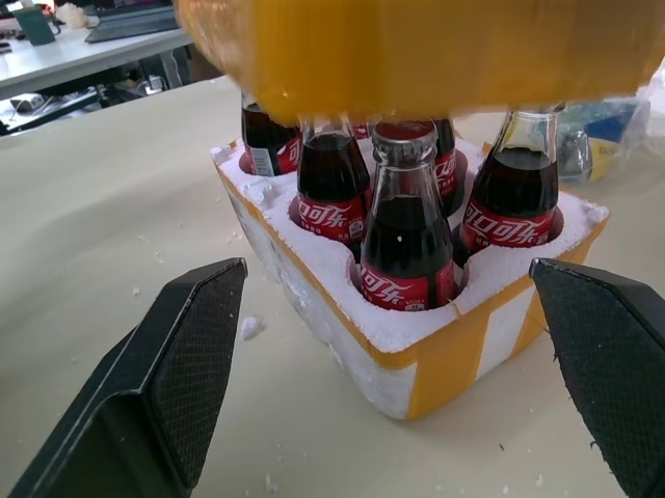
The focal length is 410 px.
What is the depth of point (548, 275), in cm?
9.5
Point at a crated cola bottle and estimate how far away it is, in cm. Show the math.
Position in the image: (407, 275)
Endpoints: (369, 217), (443, 215)
Size in the image = √((443 − 369)² + (217 − 215)²) = 74 px
Physical size ≈ 3.4 cm
Distance = focal length × physical size ÷ size in the image = 410 × 3.4 ÷ 74 = 18.8 cm
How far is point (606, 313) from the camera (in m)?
0.07
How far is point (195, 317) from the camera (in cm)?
7.2
